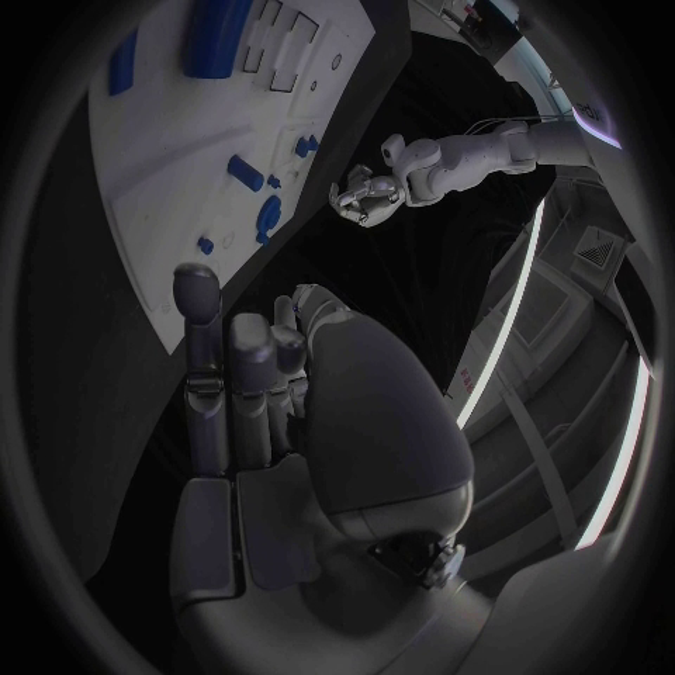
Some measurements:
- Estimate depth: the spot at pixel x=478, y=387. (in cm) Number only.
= 156.8
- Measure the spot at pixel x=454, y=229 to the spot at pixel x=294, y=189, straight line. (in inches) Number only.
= 35.7
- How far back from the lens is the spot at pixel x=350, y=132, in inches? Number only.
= 17.4
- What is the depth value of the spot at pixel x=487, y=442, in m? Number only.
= 1.895
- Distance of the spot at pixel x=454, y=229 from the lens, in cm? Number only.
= 83.1
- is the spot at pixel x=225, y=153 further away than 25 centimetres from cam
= No
